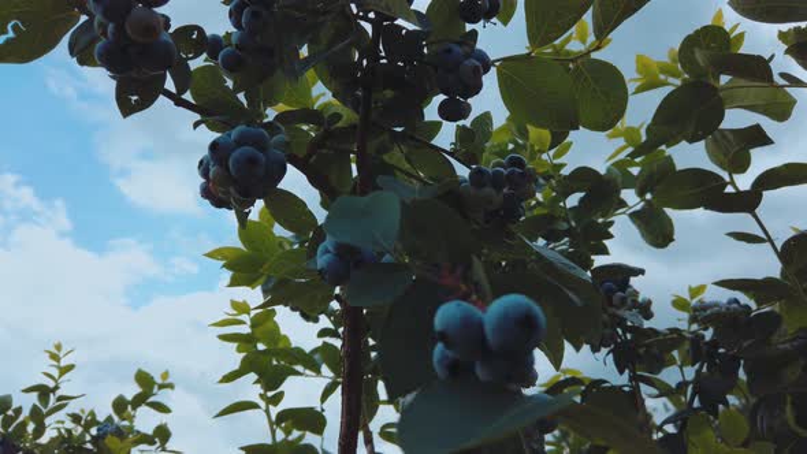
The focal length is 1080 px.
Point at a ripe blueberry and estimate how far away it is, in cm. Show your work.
Location: (514, 324)
Opposite edges: (484, 327), (545, 322)
Size in pixels = sqrt((545 - 484)**2 + (327 - 322)**2) = 61 px
Physical size ~ 1.6 cm
Depth = focal length * physical size / size in pixels = 1080 * 1.6 / 61 = 28.3 cm
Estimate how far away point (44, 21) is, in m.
0.47
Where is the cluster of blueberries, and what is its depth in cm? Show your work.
Location: (488, 341)
Opposite edges: (435, 346), (543, 337)
Size in pixels = sqrt((543 - 435)**2 + (346 - 337)**2) = 108 px
Physical size ~ 2.8 cm
Depth = focal length * physical size / size in pixels = 1080 * 2.8 / 108 = 28.0 cm
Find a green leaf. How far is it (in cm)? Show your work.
Location: (409, 339)
Opposite edges: (397, 397), (421, 281)
Size in pixels = sqrt((421 - 397)**2 + (397 - 281)**2) = 118 px
Physical size ~ 3.5 cm
Depth = focal length * physical size / size in pixels = 1080 * 3.5 / 118 = 32.0 cm
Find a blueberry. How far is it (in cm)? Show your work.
Location: (508, 369)
Opposite edges: (475, 368), (536, 374)
Size in pixels = sqrt((536 - 475)**2 + (374 - 368)**2) = 61 px
Physical size ~ 1.6 cm
Depth = focal length * physical size / size in pixels = 1080 * 1.6 / 61 = 28.3 cm
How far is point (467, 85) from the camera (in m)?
0.46
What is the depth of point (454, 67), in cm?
45.7
